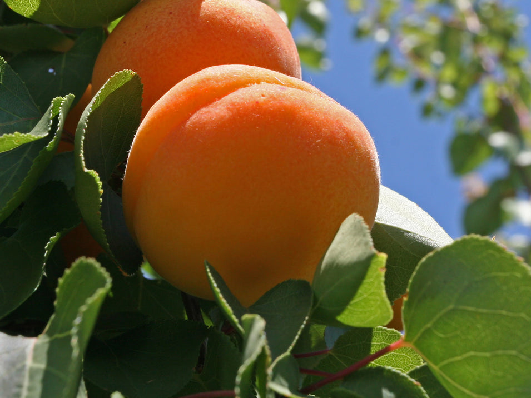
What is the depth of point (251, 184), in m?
0.322
